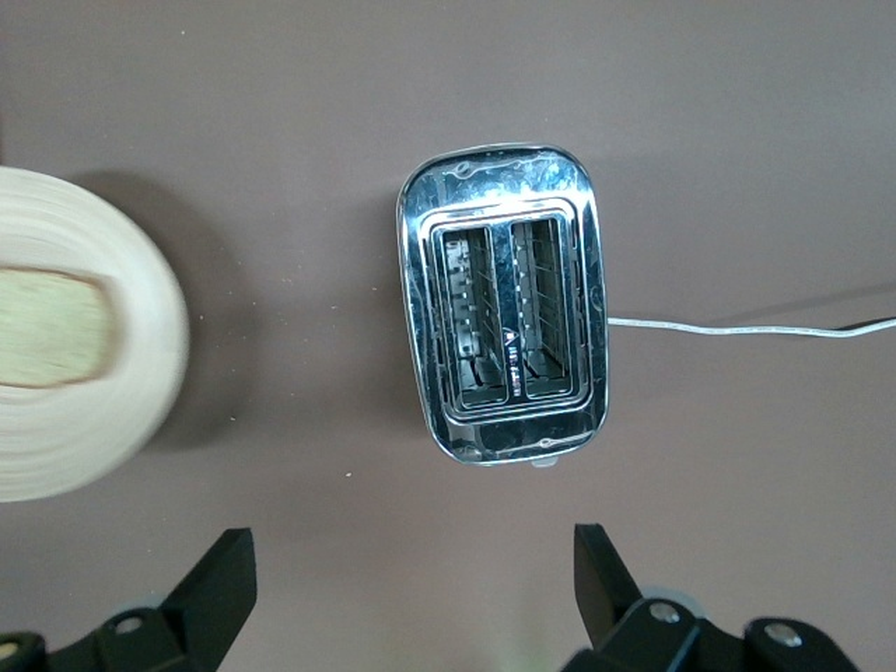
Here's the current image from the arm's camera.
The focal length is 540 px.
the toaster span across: 16 cm
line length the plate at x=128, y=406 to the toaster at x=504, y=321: 43 cm
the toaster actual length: 26 cm
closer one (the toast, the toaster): The toaster
